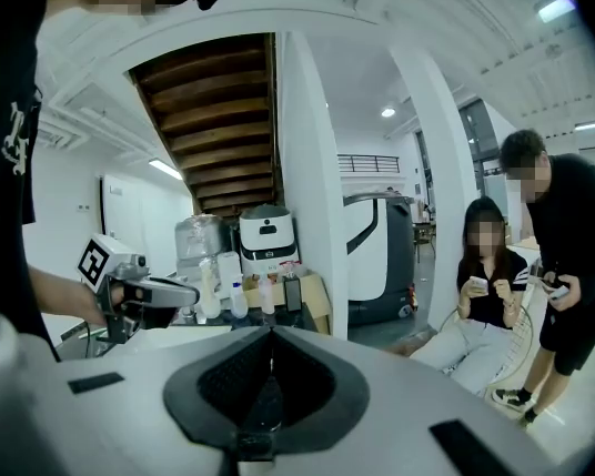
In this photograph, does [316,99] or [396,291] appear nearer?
[316,99]

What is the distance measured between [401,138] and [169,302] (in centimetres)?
858.0

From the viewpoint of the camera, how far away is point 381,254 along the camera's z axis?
1228mm

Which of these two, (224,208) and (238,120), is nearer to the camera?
(238,120)

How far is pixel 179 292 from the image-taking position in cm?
19.1

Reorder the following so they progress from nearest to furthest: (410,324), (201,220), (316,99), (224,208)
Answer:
1. (316,99)
2. (410,324)
3. (201,220)
4. (224,208)

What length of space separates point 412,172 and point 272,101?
665.2 centimetres

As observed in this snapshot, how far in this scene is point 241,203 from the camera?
98.98 inches

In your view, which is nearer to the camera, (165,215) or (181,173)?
(181,173)

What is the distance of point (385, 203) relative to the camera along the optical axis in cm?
122.5

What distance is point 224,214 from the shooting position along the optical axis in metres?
2.57

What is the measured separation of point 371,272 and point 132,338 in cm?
144.9

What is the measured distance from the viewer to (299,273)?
137.3 centimetres

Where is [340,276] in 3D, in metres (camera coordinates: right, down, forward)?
(0.248, 0.221, 0.946)

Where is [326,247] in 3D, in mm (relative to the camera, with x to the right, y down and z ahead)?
(174, 58, 987)

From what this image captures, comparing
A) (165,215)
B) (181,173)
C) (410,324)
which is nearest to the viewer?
(410,324)

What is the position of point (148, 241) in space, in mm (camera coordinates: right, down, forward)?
(-2755, 26, 2412)

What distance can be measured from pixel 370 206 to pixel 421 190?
6.27 meters

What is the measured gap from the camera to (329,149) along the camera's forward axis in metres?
0.89

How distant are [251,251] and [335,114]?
6.34 meters

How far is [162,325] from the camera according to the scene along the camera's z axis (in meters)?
0.21

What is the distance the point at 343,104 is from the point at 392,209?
572.5cm

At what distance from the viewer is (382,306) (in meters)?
1.24
